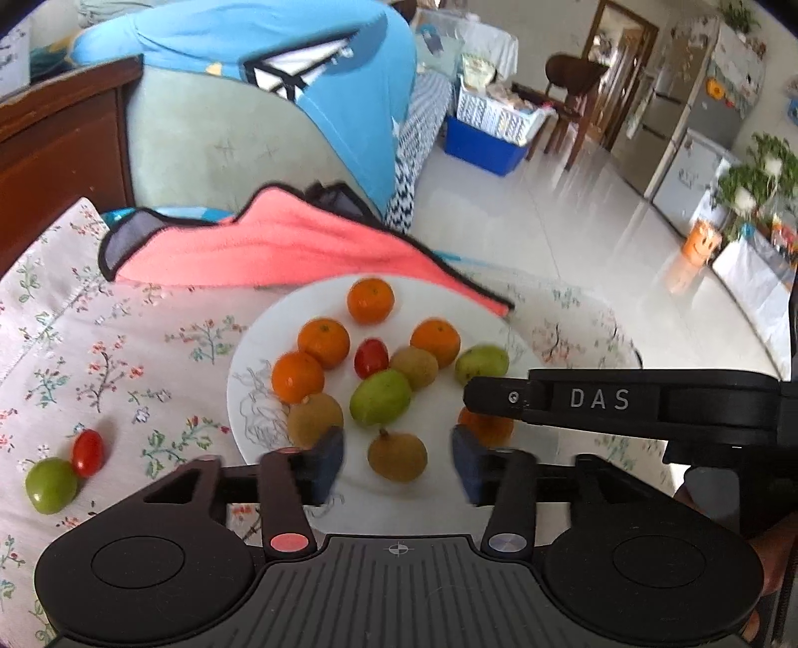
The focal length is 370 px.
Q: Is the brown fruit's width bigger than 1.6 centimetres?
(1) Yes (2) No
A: (1) Yes
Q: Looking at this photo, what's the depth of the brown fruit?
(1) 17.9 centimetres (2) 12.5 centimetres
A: (1) 17.9 centimetres
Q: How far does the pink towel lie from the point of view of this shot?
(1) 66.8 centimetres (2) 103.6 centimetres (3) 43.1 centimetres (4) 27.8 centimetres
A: (4) 27.8 centimetres
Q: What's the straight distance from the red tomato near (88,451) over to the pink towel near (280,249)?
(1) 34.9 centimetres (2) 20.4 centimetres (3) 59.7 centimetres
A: (2) 20.4 centimetres
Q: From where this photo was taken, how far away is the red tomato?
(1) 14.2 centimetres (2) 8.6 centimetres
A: (1) 14.2 centimetres
